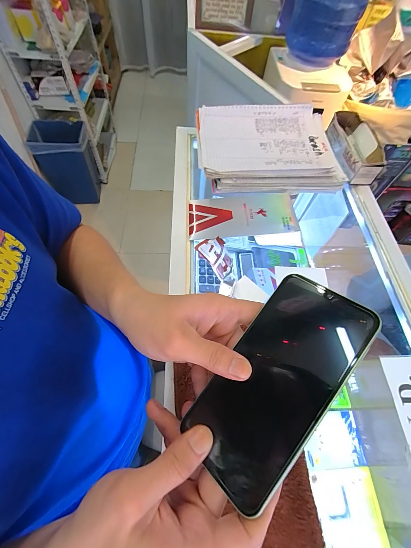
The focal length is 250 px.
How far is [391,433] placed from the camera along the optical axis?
20.32 inches

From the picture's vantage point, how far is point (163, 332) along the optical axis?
0.189 m

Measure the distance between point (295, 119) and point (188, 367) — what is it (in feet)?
1.845

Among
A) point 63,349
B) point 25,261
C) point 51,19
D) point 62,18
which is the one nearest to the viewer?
point 25,261

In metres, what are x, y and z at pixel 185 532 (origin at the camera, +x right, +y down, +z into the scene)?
(-0.012, 0.161, 0.156)

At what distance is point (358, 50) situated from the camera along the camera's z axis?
46.04 inches

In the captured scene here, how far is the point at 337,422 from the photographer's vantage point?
53.6 centimetres

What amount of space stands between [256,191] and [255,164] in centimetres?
4.9

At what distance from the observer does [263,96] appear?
0.774 metres

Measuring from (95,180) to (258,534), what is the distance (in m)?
2.255

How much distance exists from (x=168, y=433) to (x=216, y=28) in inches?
64.08

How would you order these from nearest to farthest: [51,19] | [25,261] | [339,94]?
[25,261], [339,94], [51,19]

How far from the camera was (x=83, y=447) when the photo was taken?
29.4 centimetres

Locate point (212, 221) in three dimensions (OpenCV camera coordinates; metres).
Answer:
(0.012, -0.092, 0.442)

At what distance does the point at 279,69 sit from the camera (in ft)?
3.497

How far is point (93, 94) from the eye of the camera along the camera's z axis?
2088 mm

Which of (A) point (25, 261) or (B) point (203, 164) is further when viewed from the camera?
(B) point (203, 164)

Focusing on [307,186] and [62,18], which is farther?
[62,18]

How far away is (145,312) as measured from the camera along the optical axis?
20.7cm

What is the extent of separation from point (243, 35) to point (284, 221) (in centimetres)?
122.5

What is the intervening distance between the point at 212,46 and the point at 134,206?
145.4cm

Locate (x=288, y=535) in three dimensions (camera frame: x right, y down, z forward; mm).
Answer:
(82, 259, 247)

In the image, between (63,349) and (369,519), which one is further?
(369,519)
